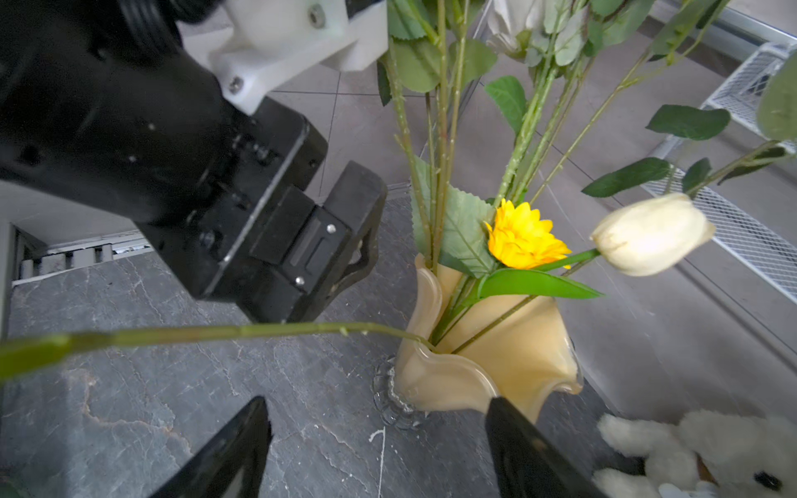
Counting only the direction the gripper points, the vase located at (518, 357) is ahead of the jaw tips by 5in.
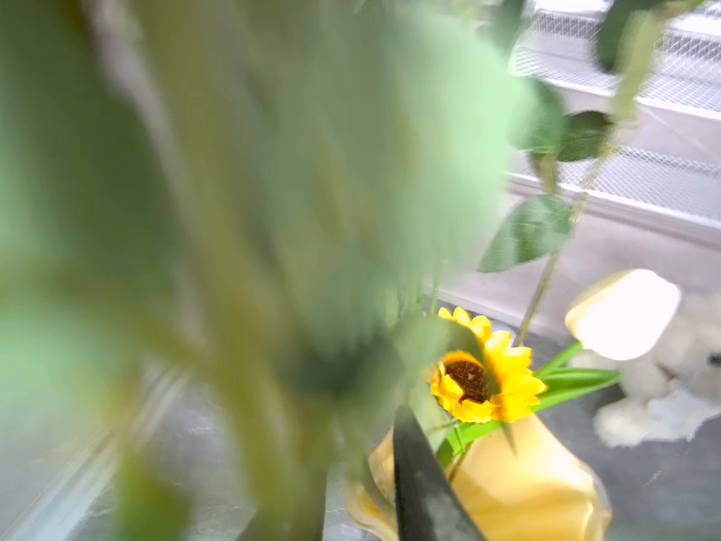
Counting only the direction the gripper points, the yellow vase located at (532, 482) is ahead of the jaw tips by 2in.
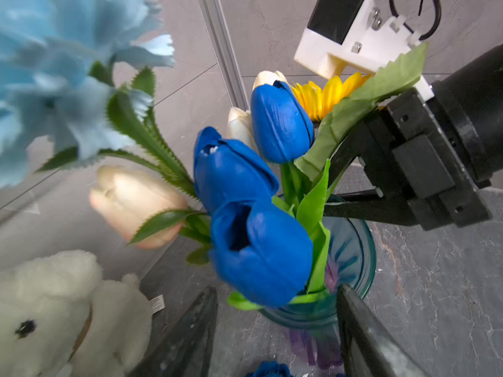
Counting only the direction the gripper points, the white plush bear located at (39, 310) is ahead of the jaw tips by 3in.
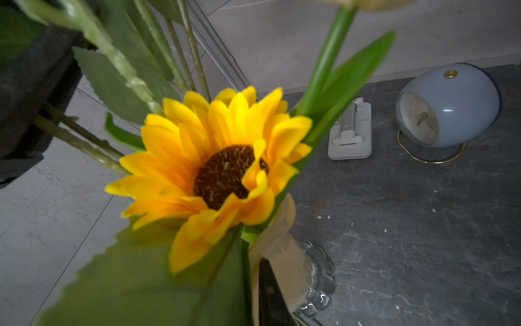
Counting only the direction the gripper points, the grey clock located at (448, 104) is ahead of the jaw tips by 5in.
